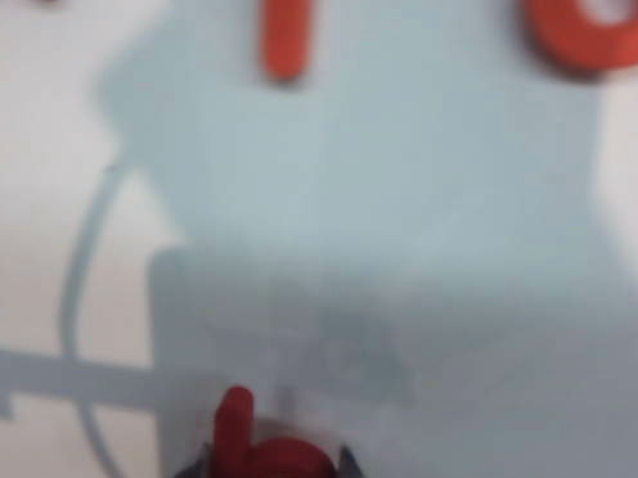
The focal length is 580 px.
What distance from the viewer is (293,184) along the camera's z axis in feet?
0.332

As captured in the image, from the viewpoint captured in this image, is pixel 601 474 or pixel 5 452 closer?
pixel 601 474

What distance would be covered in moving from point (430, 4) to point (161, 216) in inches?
2.33

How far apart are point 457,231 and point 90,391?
0.271 feet

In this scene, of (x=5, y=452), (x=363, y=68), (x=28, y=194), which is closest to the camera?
(x=363, y=68)

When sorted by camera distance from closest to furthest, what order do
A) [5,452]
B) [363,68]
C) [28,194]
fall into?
[363,68] → [28,194] → [5,452]

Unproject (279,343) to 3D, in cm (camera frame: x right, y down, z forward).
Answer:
(-0.7, 2.0, 11.1)

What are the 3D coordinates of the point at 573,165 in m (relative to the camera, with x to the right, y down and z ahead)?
(0.040, -0.012, 0.091)

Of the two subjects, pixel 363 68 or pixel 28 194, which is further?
pixel 28 194

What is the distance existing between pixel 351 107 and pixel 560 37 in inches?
1.27

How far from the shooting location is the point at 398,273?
4.02 inches

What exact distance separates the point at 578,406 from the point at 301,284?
5.3 centimetres

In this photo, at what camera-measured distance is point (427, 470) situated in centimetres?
11.3

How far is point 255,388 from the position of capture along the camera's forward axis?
115mm

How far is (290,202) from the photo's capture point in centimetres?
10.2

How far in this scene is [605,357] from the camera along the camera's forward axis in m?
0.099

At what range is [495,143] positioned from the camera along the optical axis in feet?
0.303

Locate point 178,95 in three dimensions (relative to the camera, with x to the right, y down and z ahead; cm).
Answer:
(-2.4, -2.5, 10.1)

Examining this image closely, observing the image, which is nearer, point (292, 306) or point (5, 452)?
point (292, 306)

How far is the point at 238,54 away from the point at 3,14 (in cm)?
4.3

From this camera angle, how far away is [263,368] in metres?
0.114

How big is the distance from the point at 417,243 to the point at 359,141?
0.020 metres

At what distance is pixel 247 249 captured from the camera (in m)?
0.107
